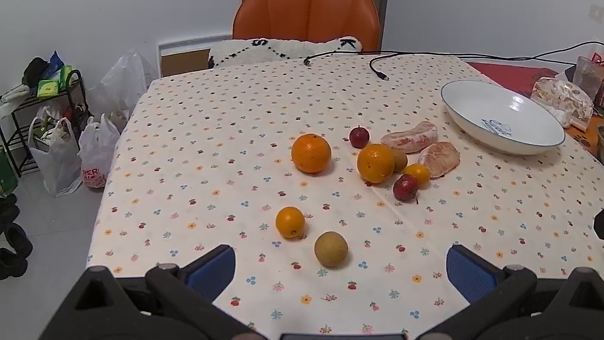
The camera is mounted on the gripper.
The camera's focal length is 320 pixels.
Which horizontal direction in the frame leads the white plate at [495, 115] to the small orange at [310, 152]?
Left

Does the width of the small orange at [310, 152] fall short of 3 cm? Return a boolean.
False

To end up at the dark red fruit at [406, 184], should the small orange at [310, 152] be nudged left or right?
Right

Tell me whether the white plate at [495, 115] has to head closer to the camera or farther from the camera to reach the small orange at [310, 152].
Closer

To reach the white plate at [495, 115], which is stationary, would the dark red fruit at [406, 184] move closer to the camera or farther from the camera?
Farther

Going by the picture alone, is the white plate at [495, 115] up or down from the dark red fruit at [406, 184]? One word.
Up

